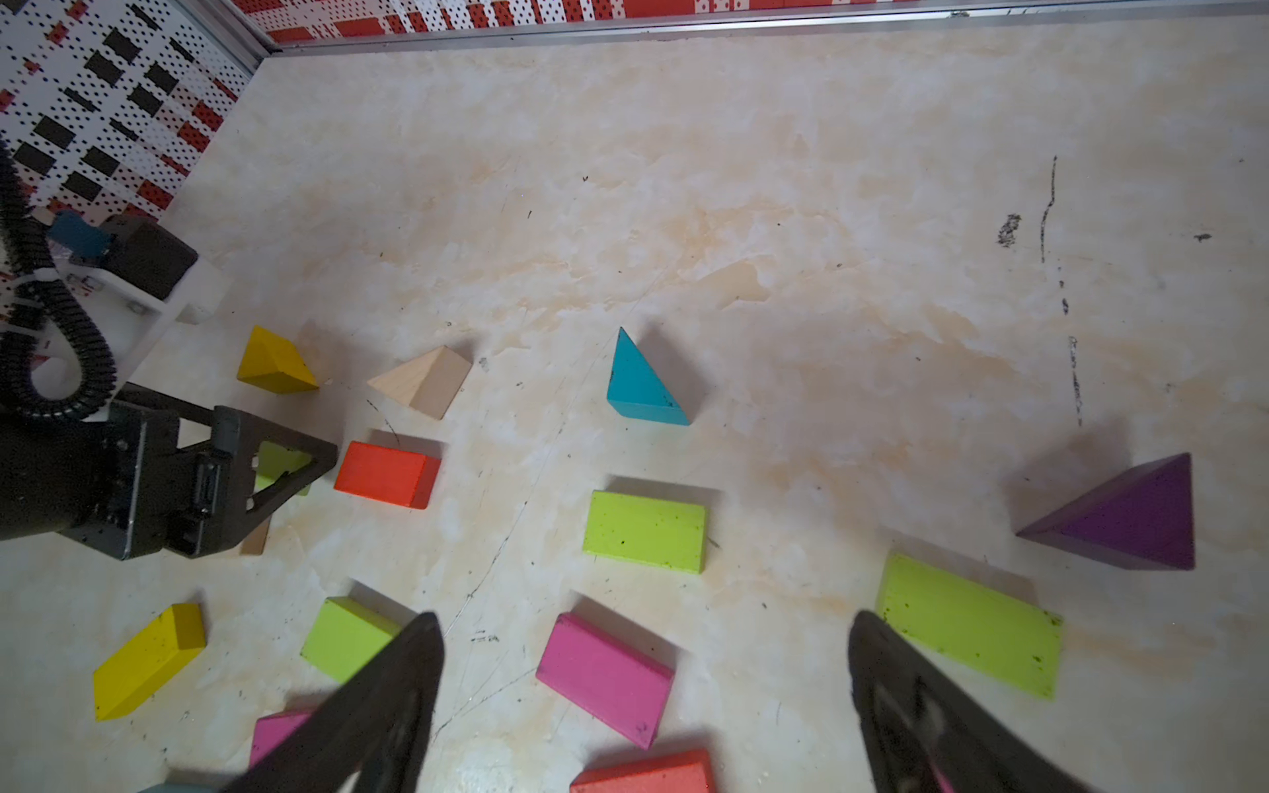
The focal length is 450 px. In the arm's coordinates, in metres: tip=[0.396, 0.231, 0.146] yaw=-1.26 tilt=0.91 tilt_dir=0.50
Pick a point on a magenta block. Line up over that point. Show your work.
Magenta block: pixel (605, 675)
Spot straight below the gripper: (703, 622)
Gap right in the image ≈ -0.044 m
Gap up in the image ≈ -0.022 m
Image right, in the arm's axes = (cos(yaw), sin(yaw)) = (cos(-1.26), sin(-1.26)) = (0.306, -0.952)
Image up, in the arm's axes = (-sin(yaw), cos(yaw)) = (0.952, 0.306)
Move = gap right × image right + gap up × image up = -0.044 × (0.306, -0.952) + (-0.022) × (0.952, 0.306) = (-0.034, 0.035) m
New position = tip + move = (0.396, 0.231) + (-0.034, 0.035) = (0.362, 0.266) m
Distance to move = √((-0.034)² + 0.035²) = 0.049 m
Lined up already (within 0.02 m)? 0.049 ≥ 0.02, so no
